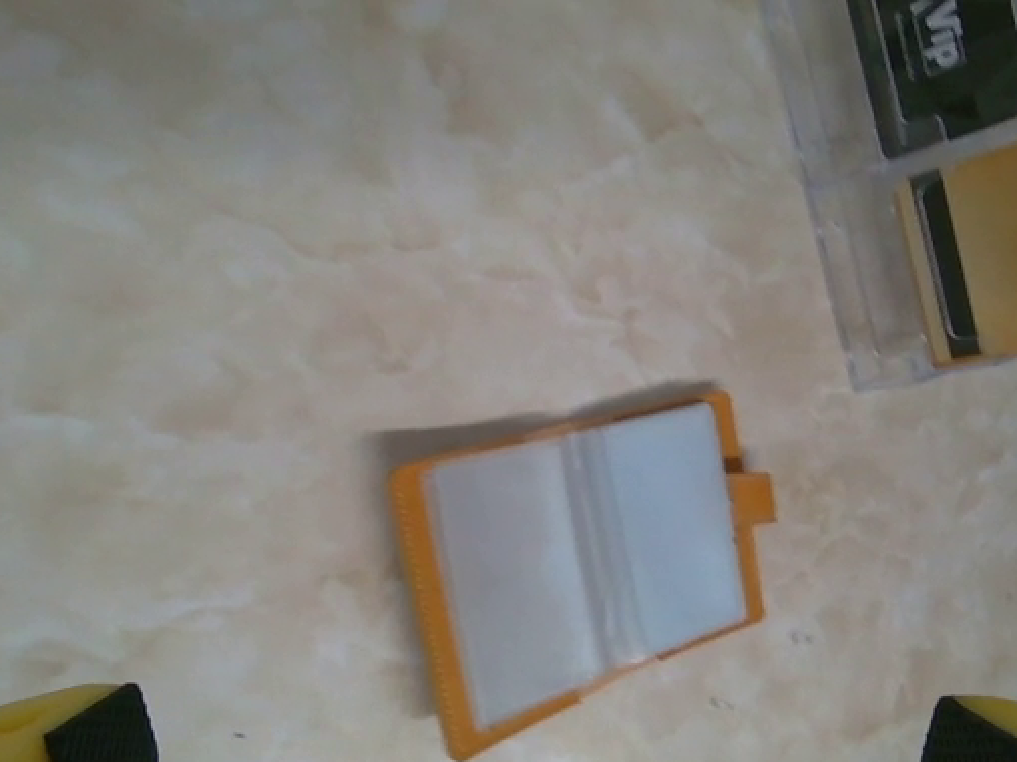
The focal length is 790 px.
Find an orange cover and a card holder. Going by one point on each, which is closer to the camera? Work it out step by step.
Orange cover: pixel (748, 489), depth: about 33.2 cm
Card holder: pixel (577, 553), depth: about 30.2 cm
Compare the depths: 30.2 < 33.2
Answer: card holder
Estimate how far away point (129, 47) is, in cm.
25.0
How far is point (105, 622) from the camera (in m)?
0.244
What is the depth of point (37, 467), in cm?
23.7
